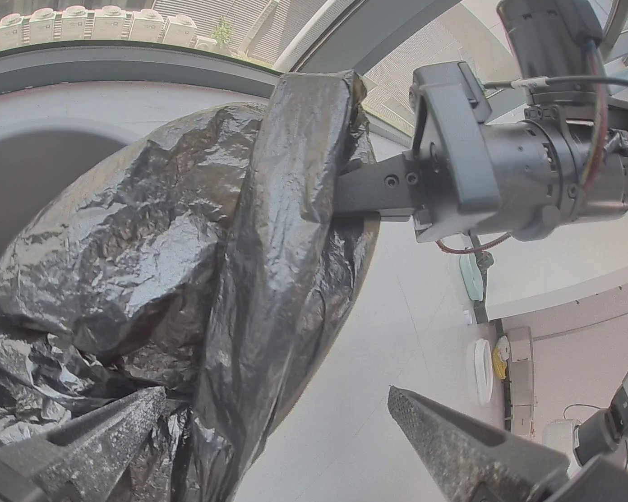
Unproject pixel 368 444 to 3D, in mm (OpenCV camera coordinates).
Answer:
(160, 479, 478)

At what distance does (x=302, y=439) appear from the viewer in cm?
36.2

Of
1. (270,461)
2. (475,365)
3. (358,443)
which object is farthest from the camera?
(475,365)

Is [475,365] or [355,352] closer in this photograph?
[355,352]

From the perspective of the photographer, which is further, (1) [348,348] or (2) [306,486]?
(1) [348,348]

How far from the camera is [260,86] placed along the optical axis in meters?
0.60

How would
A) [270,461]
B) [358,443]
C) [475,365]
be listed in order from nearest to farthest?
[270,461], [358,443], [475,365]

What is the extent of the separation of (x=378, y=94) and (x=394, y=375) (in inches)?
48.43

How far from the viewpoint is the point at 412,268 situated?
3.123 ft

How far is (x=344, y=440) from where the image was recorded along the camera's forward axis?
0.43m

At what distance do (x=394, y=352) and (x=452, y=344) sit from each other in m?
0.66

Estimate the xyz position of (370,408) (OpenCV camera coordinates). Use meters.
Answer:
(0.157, 0.392, 0.518)

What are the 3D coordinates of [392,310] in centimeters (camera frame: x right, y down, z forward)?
(25.2, 18.5, 72.7)

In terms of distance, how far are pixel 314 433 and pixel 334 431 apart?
6.1 cm

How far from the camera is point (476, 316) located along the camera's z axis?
170.1 cm

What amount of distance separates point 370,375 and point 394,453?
28.8cm

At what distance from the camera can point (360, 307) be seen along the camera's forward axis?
2.002 ft

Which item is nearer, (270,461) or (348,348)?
(270,461)

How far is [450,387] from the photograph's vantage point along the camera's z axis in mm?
955

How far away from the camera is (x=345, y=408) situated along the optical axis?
46.3cm

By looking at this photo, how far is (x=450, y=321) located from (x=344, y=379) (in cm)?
94.0

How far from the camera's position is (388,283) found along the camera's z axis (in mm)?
763

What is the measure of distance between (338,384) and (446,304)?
3.165ft
